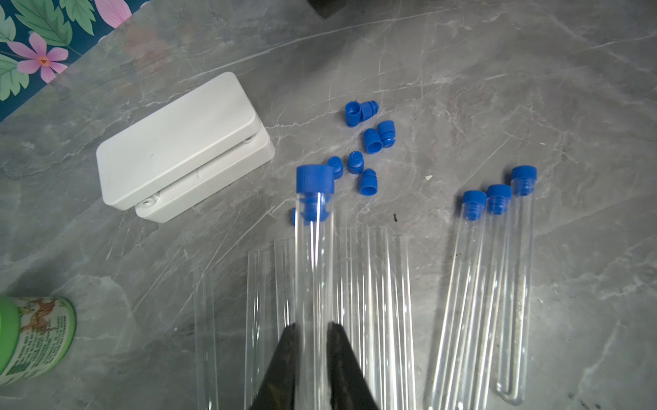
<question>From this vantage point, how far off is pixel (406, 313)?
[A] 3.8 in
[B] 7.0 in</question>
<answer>B</answer>
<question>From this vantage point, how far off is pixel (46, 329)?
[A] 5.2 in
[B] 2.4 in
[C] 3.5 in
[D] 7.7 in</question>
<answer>D</answer>
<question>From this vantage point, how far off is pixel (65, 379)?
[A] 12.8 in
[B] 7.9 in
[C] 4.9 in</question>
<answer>B</answer>
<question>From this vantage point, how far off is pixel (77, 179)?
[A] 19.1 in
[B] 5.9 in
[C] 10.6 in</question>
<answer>C</answer>
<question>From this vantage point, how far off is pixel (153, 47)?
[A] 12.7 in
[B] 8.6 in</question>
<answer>A</answer>
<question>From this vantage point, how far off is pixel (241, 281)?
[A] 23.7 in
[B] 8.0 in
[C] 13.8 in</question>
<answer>B</answer>
